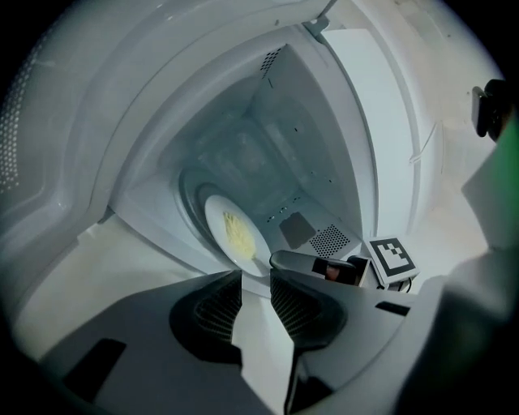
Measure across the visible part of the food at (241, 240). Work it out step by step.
Physical span ≈ 8.5 cm
Opposite edges: (224, 212), (252, 258)
Span in pixels = √((252 − 224)² + (258 − 212)²) = 54 px
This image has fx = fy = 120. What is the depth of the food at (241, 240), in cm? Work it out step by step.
Distance from the camera = focal length × physical span / span in pixels = 120 × 8.5 / 54 = 18.9 cm
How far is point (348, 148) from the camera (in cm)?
9.1
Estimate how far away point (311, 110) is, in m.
0.094
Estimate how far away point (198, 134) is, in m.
0.205
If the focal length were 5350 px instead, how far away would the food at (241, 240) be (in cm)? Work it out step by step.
Distance from the camera = focal length × physical span / span in pixels = 5350 × 8.5 / 54 = 842.1 cm
